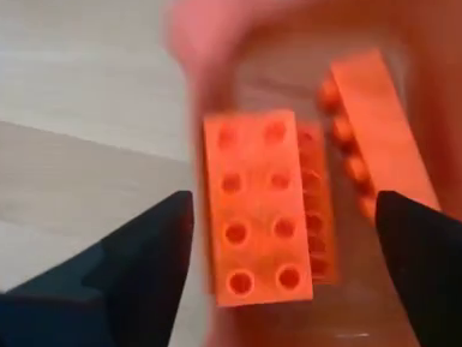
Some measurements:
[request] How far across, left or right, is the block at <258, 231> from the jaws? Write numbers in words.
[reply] left by one centimetre
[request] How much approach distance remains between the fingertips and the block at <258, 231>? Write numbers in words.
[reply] two centimetres
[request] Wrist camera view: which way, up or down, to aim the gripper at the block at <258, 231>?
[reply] down
